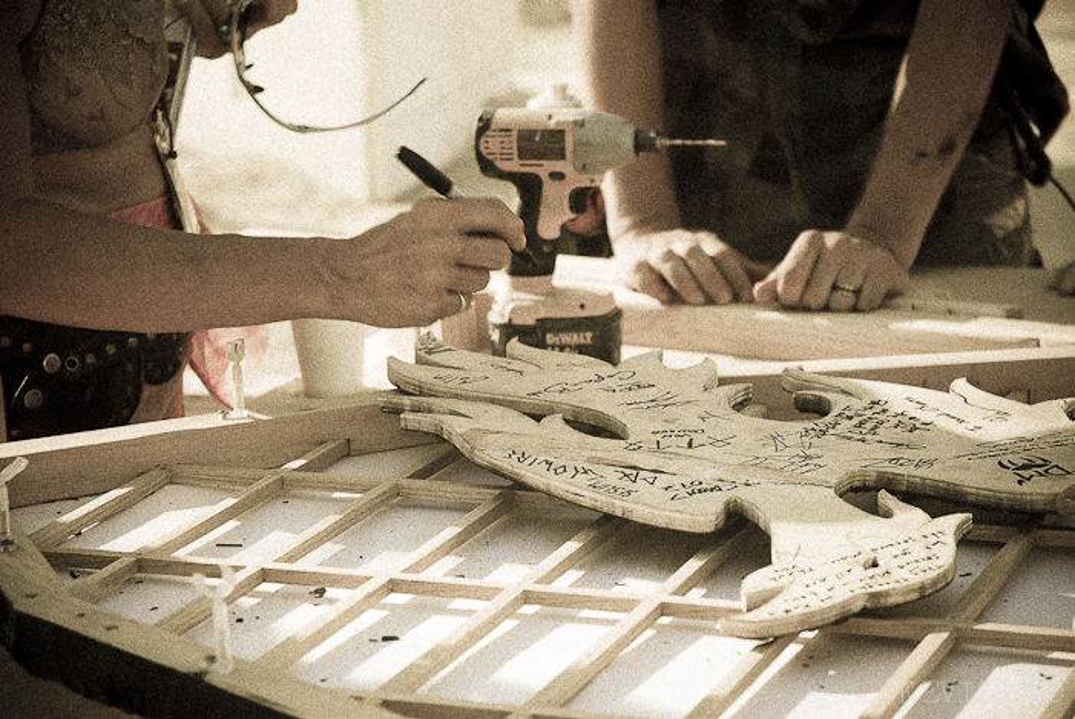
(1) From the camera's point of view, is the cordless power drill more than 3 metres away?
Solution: No
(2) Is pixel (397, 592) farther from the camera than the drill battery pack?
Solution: No
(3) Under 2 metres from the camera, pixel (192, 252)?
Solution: Yes
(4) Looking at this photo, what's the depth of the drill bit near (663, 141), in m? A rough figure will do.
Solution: 1.5 metres
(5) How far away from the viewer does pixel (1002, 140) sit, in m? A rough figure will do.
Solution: 1.9 metres
